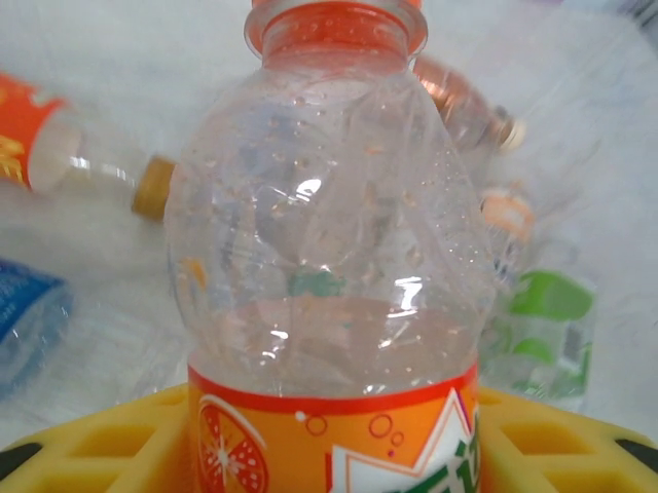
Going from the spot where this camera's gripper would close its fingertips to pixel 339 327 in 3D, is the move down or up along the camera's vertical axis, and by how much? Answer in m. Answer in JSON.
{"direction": "up", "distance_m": 0.023}

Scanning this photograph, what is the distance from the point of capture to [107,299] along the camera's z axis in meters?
0.247

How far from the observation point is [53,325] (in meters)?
0.202

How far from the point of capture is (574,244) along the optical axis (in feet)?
1.274

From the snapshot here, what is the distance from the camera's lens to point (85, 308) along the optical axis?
0.792 feet

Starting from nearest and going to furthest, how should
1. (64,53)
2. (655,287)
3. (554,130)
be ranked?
1. (64,53)
2. (655,287)
3. (554,130)

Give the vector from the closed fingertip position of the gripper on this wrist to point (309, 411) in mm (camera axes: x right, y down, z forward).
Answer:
(-3, -14, -40)

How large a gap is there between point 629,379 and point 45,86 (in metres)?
0.522

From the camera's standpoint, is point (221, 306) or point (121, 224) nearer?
point (221, 306)

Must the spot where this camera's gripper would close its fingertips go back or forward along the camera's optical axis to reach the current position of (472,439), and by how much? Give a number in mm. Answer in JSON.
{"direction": "back", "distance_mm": 32}

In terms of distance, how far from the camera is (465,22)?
0.493 metres

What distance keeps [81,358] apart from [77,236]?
7.8 centimetres

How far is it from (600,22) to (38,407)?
0.812m

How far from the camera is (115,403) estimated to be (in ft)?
0.742

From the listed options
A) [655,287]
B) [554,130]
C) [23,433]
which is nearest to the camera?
[23,433]

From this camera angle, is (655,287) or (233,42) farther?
(655,287)

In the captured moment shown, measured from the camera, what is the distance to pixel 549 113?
467mm

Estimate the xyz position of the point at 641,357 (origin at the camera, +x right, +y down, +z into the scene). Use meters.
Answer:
(0.282, 0.098, 0.355)

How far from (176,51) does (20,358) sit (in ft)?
0.888

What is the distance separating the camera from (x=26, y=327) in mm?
177

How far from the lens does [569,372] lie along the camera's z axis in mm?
256

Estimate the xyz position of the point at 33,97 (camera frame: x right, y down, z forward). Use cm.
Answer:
(-16.4, -8.5, 22.5)

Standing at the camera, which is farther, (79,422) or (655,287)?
(655,287)

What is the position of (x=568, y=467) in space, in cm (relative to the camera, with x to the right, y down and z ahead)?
(3.5, 3.2, 5.7)

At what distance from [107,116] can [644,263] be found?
0.513m

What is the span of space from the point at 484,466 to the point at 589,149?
0.511 metres

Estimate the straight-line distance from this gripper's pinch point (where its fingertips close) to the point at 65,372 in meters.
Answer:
0.200
